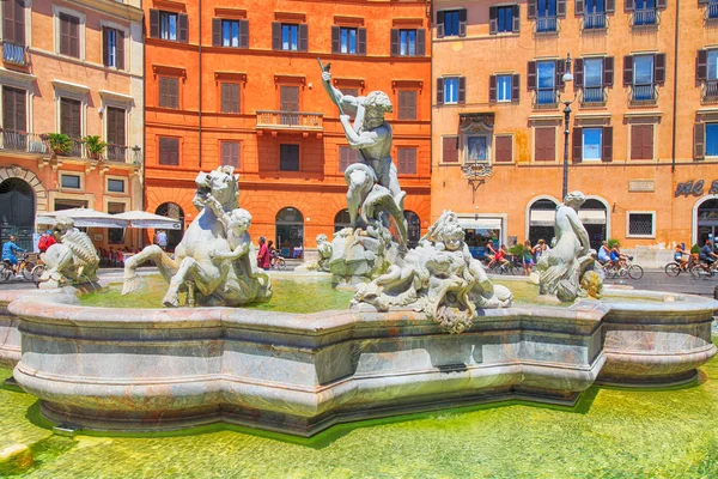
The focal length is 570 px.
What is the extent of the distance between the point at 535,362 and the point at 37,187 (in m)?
26.7

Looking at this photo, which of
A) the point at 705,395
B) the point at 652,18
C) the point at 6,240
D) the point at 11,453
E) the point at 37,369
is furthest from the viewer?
the point at 652,18

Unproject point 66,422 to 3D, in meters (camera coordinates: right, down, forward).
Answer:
(-2.04, 1.27, 3.98)

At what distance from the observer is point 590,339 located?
14.6 ft

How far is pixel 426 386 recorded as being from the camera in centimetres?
428

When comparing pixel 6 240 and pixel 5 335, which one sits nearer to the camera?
pixel 5 335

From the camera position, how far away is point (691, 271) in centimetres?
2050

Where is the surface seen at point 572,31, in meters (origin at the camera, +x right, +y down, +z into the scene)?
(11.49, -11.17, 30.73)

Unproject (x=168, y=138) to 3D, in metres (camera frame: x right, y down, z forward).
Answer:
(-10.32, -5.47, 30.88)

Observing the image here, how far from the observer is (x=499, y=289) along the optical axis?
473cm

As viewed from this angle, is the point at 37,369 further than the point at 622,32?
No

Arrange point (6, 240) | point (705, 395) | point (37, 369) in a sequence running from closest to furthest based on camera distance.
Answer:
point (37, 369), point (705, 395), point (6, 240)

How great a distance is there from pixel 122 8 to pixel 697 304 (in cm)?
3081

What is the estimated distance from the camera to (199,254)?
486cm

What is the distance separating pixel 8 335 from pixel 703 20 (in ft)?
111

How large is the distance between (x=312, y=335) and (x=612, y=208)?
29.9 meters

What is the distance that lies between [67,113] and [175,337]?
2721 centimetres

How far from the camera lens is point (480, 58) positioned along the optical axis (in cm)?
3191

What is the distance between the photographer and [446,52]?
106 ft

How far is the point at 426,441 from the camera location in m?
3.85

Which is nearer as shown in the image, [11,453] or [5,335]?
[11,453]

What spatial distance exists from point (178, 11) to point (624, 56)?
2390cm

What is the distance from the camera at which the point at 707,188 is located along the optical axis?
95.4 feet
